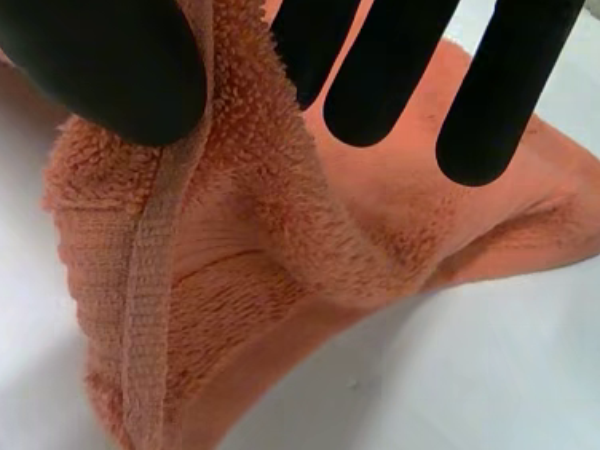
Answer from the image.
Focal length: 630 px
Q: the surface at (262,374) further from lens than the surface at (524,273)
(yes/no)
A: No
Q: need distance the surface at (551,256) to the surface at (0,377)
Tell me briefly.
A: 23.5 centimetres
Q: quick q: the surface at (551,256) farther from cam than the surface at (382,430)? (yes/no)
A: Yes
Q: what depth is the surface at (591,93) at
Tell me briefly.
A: I'd say 47.3 centimetres.
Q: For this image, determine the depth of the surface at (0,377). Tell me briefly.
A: About 17.0 centimetres from the camera.
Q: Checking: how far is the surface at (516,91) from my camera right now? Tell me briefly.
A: It's about 13.0 centimetres away.
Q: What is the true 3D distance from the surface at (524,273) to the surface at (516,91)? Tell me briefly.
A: Roughly 17.5 centimetres in a straight line.
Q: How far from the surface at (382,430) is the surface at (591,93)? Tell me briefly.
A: I'd say 36.8 centimetres.
